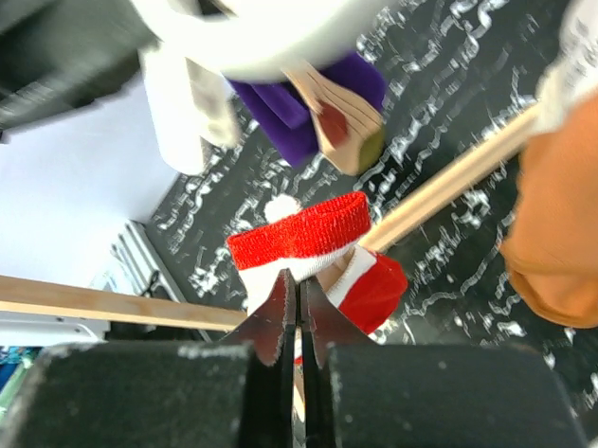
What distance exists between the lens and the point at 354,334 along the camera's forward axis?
82mm

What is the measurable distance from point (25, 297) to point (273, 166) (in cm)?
42.4

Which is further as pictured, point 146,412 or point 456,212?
point 456,212

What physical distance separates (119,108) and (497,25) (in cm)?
63.7

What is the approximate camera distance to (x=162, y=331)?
609mm

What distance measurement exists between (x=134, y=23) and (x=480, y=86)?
484 millimetres

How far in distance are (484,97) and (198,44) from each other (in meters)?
0.493

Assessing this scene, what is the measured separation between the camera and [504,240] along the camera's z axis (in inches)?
16.18

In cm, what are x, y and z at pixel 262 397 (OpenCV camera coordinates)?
(-0.5, 2.3, 4.9)

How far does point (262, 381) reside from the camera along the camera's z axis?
4.5 centimetres

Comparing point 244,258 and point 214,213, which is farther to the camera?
point 214,213

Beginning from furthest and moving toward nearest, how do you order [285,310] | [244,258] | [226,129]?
1. [244,258]
2. [226,129]
3. [285,310]

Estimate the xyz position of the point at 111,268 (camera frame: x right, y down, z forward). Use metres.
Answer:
(-0.420, 0.100, 0.830)

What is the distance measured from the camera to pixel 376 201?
20.20 inches

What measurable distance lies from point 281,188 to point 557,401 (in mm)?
594

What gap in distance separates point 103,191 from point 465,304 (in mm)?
710

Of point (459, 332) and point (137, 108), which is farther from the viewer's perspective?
point (137, 108)

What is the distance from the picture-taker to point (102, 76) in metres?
0.119

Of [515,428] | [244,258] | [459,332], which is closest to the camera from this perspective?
[515,428]

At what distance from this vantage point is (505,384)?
0.031 meters

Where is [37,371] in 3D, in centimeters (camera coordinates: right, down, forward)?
(-2.3, 1.3, 3.3)

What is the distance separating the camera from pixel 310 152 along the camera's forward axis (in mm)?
434

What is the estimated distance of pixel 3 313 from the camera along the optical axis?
0.422m
